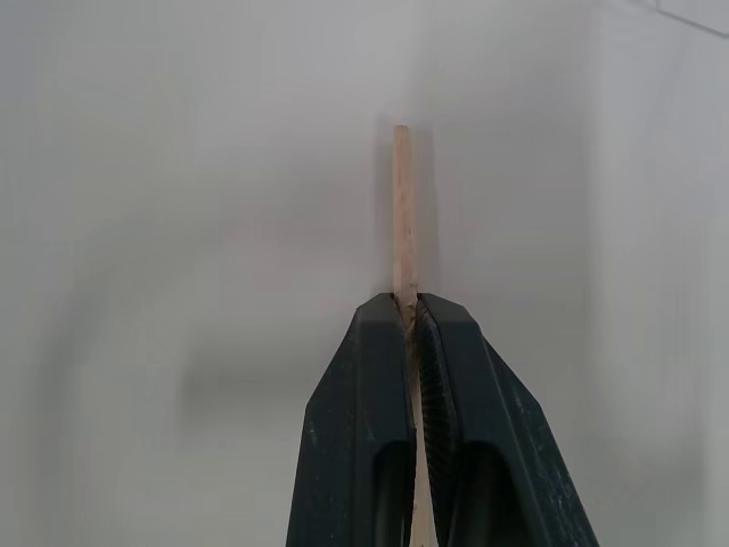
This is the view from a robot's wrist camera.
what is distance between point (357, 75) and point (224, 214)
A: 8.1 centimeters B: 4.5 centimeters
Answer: B
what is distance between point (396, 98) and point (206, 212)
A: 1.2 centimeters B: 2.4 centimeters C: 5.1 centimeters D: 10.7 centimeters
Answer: C
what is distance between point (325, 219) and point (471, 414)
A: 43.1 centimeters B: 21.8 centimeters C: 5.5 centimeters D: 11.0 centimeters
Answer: C
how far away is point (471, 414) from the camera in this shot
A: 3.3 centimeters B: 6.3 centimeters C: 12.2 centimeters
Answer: B
